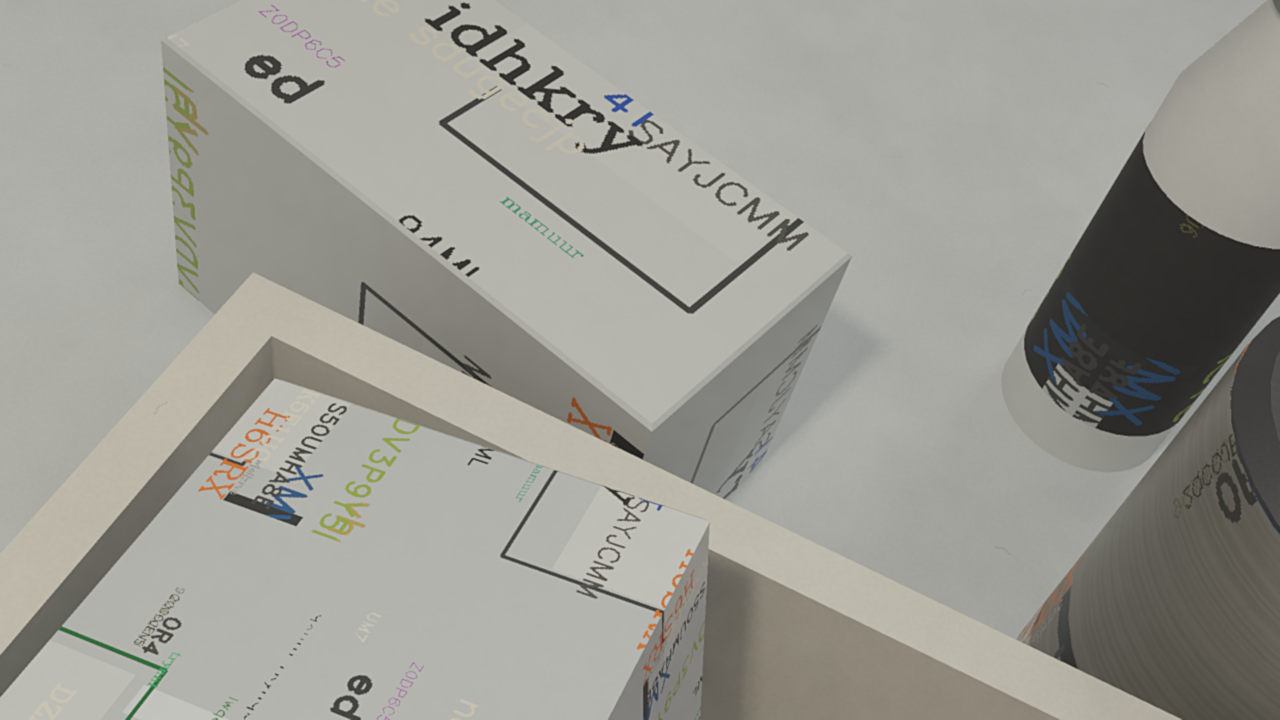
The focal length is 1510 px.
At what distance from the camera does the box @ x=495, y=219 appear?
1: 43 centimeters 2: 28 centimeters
2
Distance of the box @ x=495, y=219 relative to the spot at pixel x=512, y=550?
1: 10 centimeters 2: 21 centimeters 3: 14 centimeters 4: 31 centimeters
1
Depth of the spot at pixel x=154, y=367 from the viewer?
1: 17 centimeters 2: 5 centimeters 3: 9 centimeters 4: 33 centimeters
4
